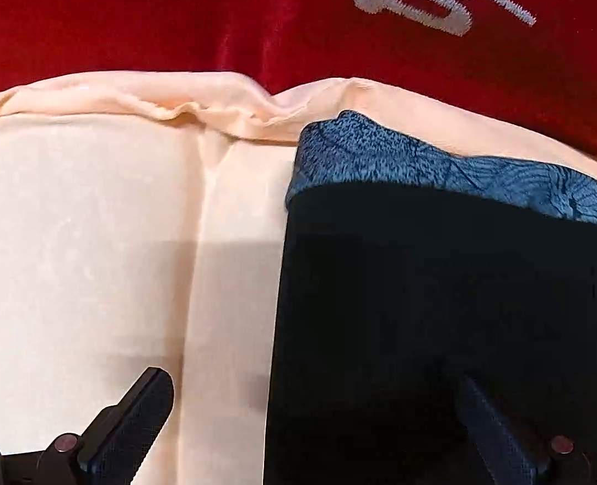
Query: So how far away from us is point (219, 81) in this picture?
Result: 22.4 centimetres
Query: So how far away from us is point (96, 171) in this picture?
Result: 22.1 centimetres
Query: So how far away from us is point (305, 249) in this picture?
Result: 14.5 centimetres
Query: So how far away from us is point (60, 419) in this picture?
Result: 18.3 centimetres
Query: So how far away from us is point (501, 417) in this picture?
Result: 7.2 centimetres
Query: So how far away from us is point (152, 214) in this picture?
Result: 22.3 centimetres
